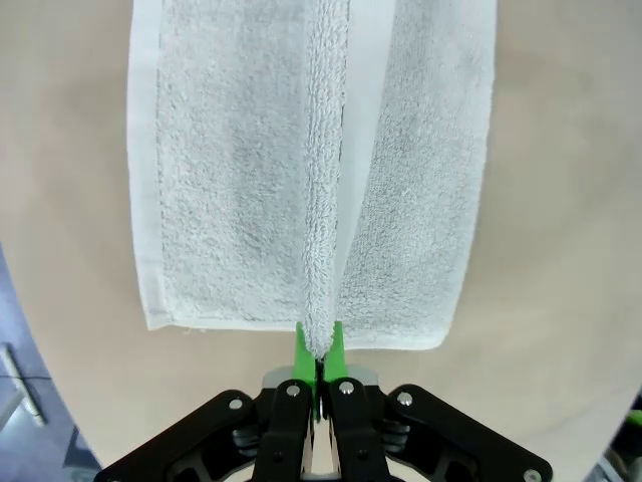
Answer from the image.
1. Figure out whether point (x=105, y=260) or point (x=389, y=422) is nearer the camera.
point (x=389, y=422)
2. Figure out whether point (x=547, y=275) or point (x=212, y=40) is nearer the camera.
point (x=212, y=40)
3. Figure out whether point (x=362, y=424) or point (x=102, y=452) is nearer the camera.
point (x=362, y=424)
4. Distance of point (x=508, y=166) from the lens? (in centimetres)
18.7 cm
5. How far apart are point (x=212, y=40) and point (x=102, y=452) in real space, point to point? (in centimetres)
32.3 cm
